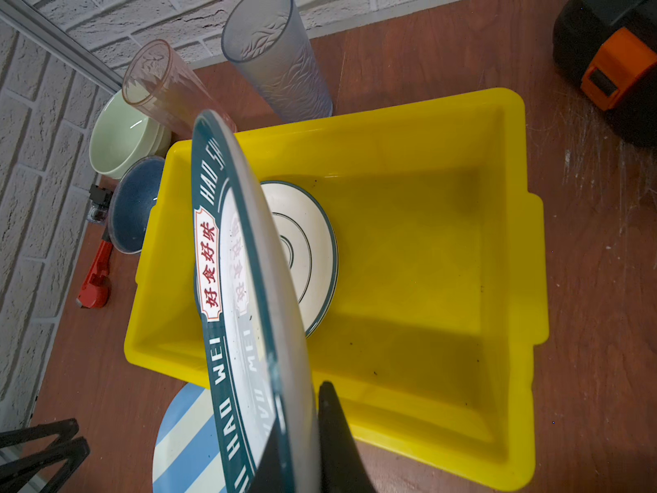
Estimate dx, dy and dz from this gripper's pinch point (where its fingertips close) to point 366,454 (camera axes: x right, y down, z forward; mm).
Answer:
(45, 145, 187)

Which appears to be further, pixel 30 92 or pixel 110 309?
pixel 30 92

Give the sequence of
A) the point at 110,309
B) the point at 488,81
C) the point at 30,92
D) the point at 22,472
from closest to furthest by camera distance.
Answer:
the point at 22,472 → the point at 488,81 → the point at 110,309 → the point at 30,92

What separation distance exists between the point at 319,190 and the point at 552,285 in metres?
0.25

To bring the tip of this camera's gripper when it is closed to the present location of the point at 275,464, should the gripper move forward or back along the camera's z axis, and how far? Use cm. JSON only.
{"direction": "back", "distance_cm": 3.3}

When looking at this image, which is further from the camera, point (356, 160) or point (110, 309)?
point (110, 309)

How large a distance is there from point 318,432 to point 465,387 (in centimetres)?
24.2

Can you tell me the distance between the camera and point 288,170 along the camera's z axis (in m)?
0.34

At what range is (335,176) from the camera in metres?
0.35

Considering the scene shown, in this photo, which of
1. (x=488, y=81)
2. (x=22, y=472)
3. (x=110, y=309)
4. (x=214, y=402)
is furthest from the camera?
(x=110, y=309)

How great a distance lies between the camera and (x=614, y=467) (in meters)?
0.23

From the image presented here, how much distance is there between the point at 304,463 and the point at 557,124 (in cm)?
35.3

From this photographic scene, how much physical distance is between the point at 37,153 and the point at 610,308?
0.89 m

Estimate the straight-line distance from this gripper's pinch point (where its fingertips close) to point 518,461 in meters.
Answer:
0.15

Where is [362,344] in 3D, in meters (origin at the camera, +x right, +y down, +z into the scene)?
(0.035, 0.096, 0.298)

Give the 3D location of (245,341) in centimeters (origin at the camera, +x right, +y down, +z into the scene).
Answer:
(-5.1, 5.4, 16.6)

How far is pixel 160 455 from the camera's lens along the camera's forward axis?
0.36 meters

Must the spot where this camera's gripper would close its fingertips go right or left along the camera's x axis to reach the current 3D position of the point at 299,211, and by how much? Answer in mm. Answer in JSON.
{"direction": "left", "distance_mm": 30}

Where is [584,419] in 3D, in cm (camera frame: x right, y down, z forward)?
(20.1, 12.8, 23.6)

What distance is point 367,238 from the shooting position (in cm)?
31.9

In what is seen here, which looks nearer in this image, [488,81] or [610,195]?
[610,195]

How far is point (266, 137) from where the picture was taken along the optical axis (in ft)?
0.93

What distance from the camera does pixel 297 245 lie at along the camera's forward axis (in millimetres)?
335

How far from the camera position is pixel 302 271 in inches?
12.75

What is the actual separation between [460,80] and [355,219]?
19.2 centimetres

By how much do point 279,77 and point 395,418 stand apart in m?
0.31

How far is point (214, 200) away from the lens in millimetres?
167
